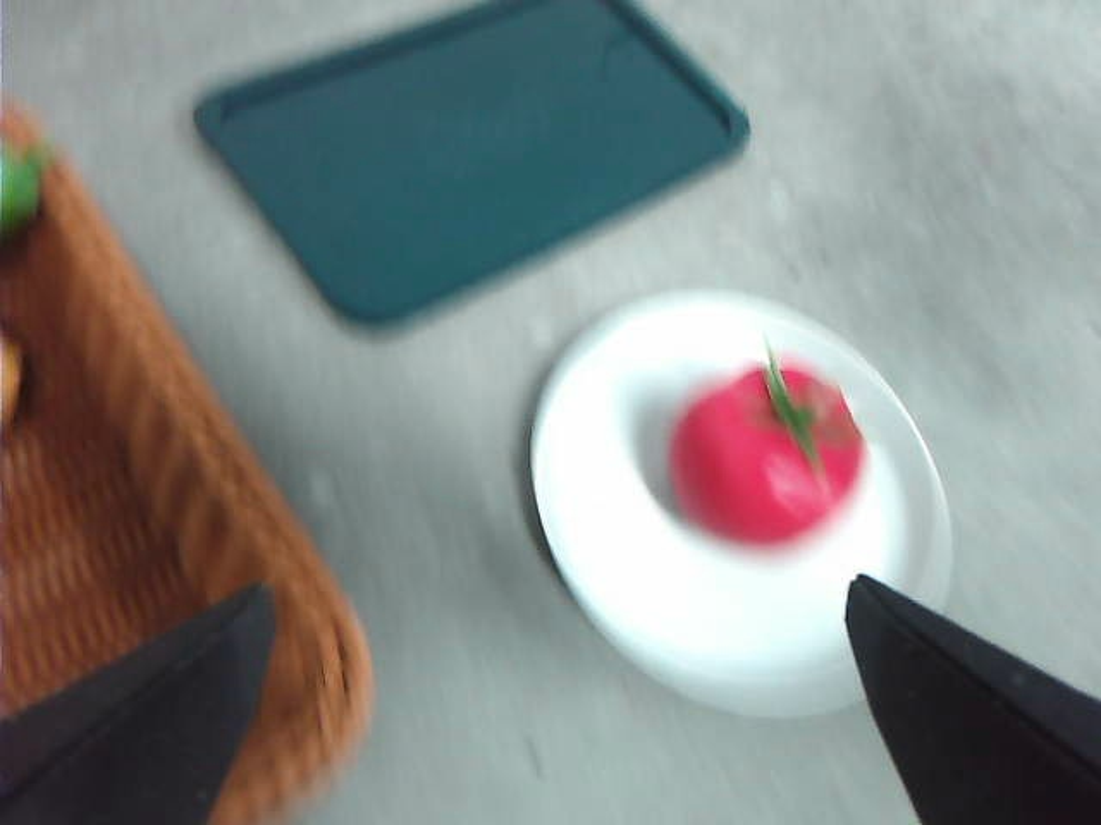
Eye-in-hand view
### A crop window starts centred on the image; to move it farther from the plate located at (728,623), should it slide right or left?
Left.

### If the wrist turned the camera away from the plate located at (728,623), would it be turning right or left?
Left.

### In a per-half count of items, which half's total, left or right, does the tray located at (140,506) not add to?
Right.

